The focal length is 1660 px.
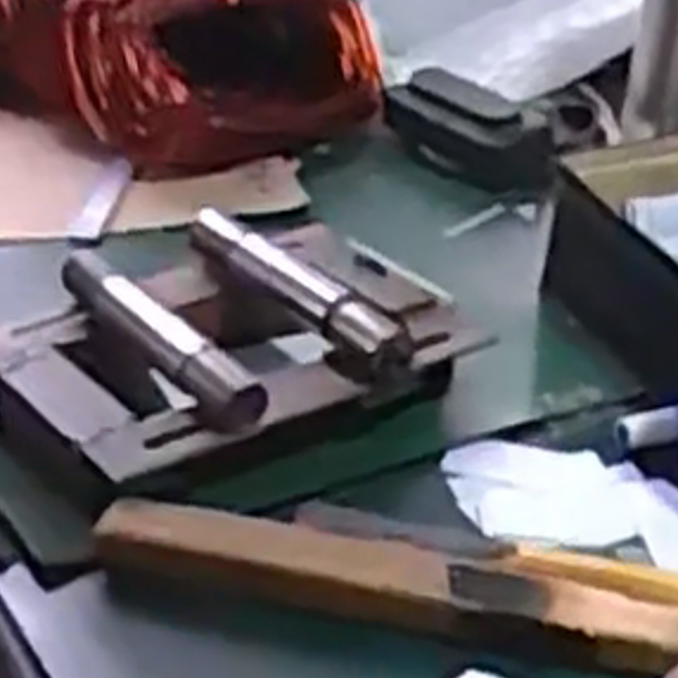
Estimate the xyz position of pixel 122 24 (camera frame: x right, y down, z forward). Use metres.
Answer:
(-0.121, -0.175, 0.941)

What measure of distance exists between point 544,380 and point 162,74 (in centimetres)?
31.0

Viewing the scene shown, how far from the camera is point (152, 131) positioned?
965mm

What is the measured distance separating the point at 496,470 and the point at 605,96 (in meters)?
0.391

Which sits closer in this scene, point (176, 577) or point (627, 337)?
point (176, 577)

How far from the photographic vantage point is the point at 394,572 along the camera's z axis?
2.043 ft

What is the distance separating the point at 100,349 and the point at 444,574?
0.203 m

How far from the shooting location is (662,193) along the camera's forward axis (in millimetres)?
837

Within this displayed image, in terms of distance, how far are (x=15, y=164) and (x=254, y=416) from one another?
0.375 meters

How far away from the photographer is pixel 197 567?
2.082 feet

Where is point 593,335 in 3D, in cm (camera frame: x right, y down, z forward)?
(12.7, -0.1, 83.2)

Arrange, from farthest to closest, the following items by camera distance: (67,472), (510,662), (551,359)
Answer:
(551,359) → (67,472) → (510,662)

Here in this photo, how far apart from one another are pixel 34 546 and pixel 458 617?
0.568 ft

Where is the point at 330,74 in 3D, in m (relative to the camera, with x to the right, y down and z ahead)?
(-0.005, -0.158, 1.011)

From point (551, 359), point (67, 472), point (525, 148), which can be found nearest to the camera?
point (67, 472)

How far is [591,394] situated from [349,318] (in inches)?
4.87

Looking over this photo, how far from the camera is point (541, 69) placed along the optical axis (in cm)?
108.0

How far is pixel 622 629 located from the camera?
1.972ft

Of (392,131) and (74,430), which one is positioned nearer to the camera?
(74,430)

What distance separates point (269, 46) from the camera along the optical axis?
101.4cm

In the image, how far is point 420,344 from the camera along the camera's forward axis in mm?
747

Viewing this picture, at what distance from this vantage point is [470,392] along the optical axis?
0.746 meters

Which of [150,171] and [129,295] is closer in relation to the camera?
[129,295]
